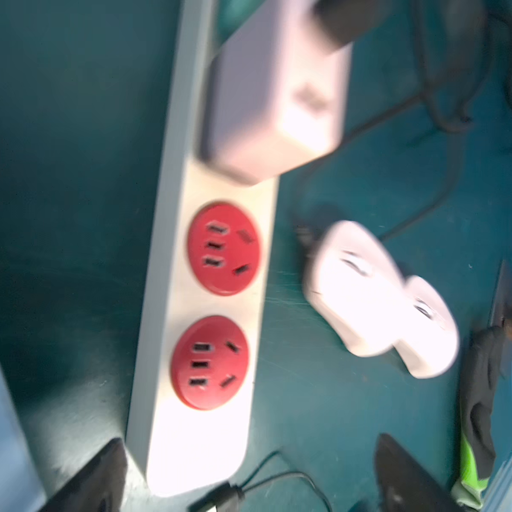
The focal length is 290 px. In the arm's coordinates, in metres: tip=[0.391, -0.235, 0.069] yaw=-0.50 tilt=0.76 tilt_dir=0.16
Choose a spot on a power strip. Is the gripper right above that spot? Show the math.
Power strip: at (185, 443)
Where the gripper would land: (214, 410)
Offset right in the image ≈ -0.011 m
Offset up in the image ≈ -0.008 m
Image right, in the arm's axes = (cos(yaw), sin(yaw)) = (cos(-0.50), sin(-0.50)) = (0.878, -0.479)
Image up, in the arm's axes = (-sin(yaw), cos(yaw)) = (0.479, 0.878)
Move = offset right · image right + offset up · image up = -0.011 · (0.878, -0.479) + (-0.008) · (0.479, 0.878) = (-0.013, -0.002) m
New position = tip + move = (0.391, -0.235) + (-0.013, -0.002) = (0.378, -0.237) m
Distance to move = √((-0.013)² + (-0.002)²) = 0.013 m
Lined up (within 0.02 m)? 0.013 < 0.02, so yes
